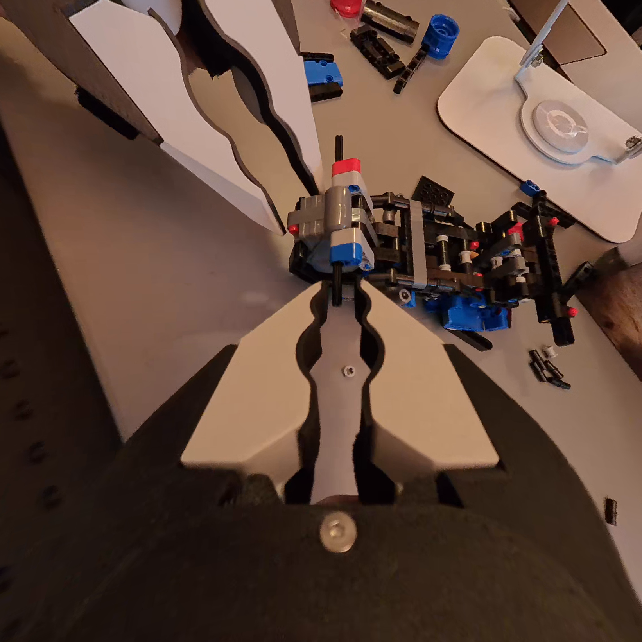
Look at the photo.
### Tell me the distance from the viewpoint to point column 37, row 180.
21.3 cm

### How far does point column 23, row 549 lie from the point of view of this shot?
14.8 cm

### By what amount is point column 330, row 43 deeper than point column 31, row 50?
5.0 cm

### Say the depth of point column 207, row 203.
22.7 cm

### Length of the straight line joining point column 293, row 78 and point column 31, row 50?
23.6 cm

